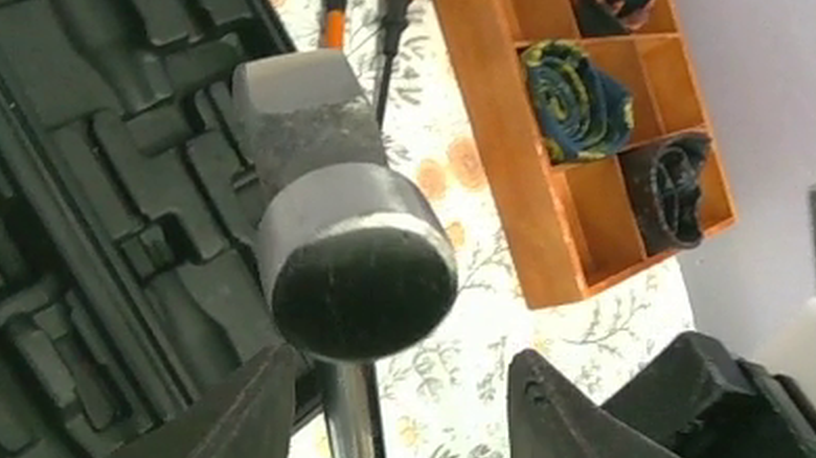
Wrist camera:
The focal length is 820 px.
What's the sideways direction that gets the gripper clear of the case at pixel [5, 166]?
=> right
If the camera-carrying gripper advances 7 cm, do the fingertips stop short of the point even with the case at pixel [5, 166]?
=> yes
